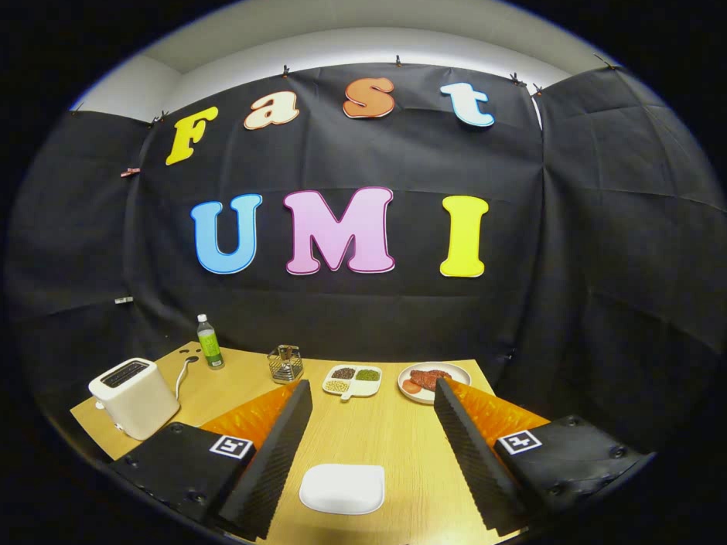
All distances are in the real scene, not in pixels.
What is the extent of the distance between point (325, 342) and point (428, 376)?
1.325ft

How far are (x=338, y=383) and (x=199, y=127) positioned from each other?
1345 mm

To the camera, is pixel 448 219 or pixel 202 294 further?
pixel 202 294

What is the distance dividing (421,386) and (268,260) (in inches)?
26.35

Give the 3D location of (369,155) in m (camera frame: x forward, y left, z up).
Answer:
(0.776, -0.015, 0.454)

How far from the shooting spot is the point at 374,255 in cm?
81.4

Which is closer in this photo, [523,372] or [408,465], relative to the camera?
[408,465]

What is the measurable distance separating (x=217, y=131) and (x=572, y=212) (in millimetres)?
1473

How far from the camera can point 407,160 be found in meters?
0.774

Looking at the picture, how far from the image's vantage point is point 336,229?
2.650 ft

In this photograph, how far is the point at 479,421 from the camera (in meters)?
0.084

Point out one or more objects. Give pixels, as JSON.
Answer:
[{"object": "bare white plate", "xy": [343, 488]}, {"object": "toaster", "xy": [132, 397]}]

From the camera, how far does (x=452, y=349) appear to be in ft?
2.815

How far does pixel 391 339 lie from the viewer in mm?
855

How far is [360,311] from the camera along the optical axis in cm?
84.6

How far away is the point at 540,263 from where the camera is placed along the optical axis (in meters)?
0.797

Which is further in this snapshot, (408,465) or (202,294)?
(202,294)

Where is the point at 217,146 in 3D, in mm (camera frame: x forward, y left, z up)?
(804, 613, 610)
